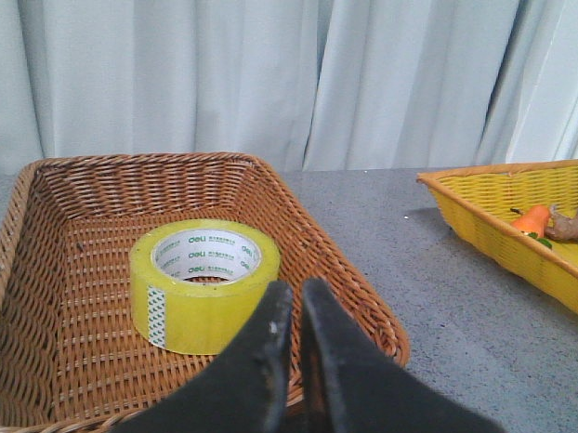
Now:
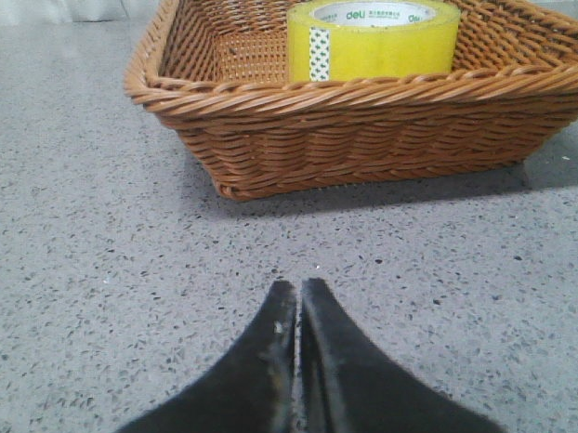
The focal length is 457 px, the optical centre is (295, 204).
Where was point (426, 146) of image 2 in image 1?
hidden
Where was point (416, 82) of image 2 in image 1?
hidden
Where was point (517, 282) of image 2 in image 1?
out of view
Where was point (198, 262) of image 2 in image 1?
out of view
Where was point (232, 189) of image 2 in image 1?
out of view
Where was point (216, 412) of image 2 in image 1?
on the gripper
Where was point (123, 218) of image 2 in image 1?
out of view
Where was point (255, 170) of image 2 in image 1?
out of view
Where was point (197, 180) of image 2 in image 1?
out of view
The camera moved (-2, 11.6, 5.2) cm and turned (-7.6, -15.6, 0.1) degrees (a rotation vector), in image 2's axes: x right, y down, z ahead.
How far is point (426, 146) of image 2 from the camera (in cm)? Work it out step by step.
In image 1: hidden, so can't triangulate
Depth ≈ 22.1 cm
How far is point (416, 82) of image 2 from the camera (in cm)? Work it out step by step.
In image 1: hidden, so can't triangulate
Depth ≈ 18.6 cm
